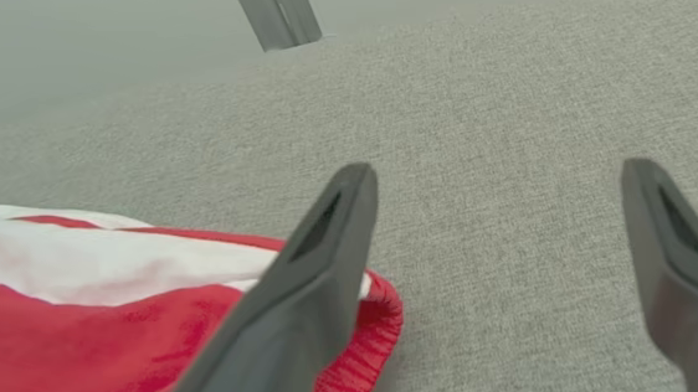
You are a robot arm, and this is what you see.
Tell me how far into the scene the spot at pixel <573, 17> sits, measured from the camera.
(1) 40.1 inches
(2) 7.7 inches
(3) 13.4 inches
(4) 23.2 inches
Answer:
3
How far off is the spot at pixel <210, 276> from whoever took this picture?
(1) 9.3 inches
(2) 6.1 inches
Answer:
1
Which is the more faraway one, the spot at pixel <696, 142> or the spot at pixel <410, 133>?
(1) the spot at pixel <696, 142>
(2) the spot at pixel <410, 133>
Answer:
2
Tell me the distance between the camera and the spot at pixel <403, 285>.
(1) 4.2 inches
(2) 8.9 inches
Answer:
2
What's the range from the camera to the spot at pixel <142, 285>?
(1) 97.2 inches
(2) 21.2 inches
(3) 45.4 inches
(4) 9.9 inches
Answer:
4
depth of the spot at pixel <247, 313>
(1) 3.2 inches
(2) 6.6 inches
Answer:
1
